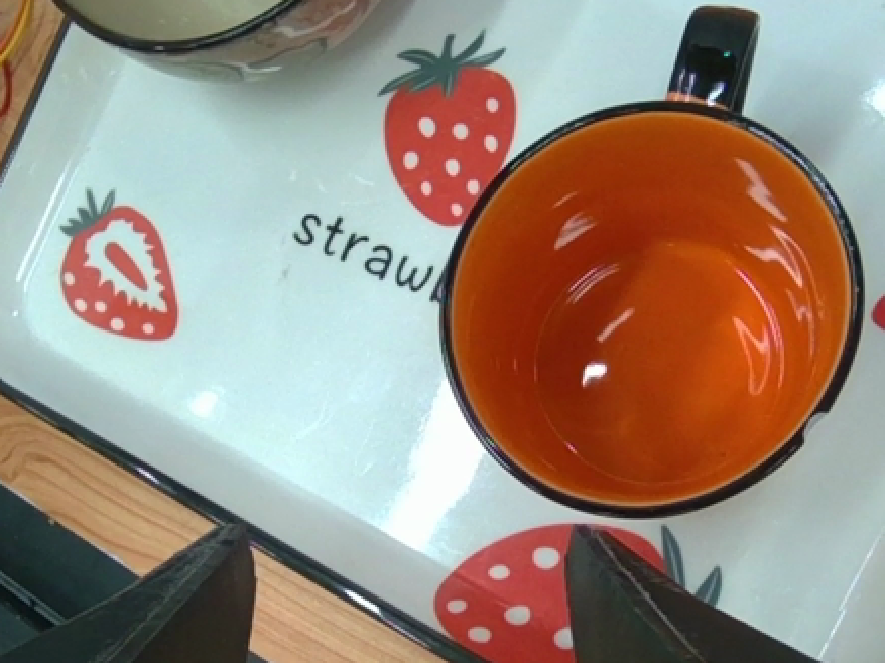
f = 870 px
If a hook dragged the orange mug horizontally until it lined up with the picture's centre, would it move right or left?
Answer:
Left
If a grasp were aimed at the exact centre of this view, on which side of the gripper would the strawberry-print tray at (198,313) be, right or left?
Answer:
Left
